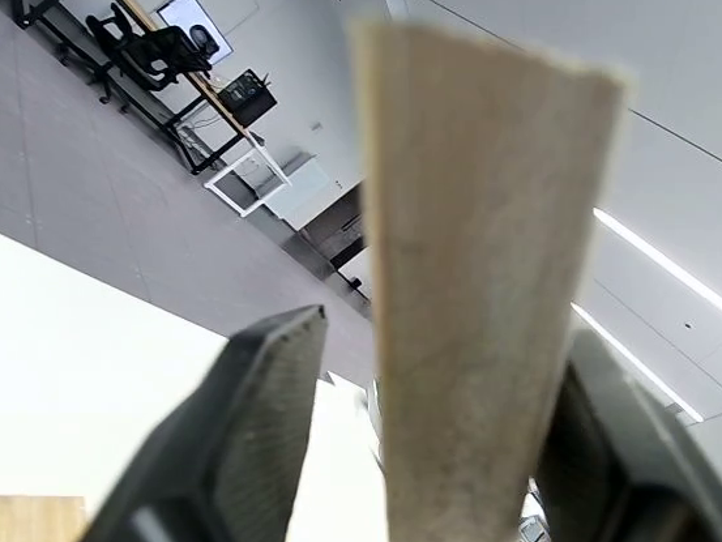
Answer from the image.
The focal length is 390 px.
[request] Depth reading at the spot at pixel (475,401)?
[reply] 61 mm.
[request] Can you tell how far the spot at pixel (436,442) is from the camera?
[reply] 64 mm.
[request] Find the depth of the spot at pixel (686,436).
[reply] 51 mm.
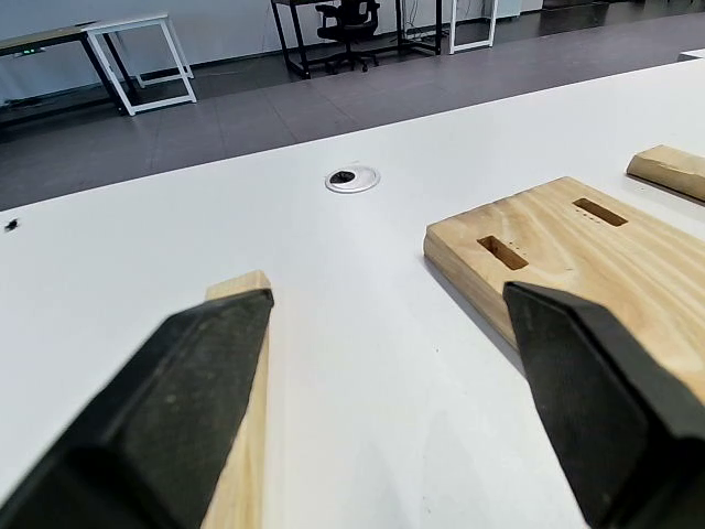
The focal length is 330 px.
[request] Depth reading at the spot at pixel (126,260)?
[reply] 301 mm.
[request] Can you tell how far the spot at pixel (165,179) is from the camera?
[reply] 404 mm.
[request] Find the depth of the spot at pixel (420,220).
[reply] 312 mm.
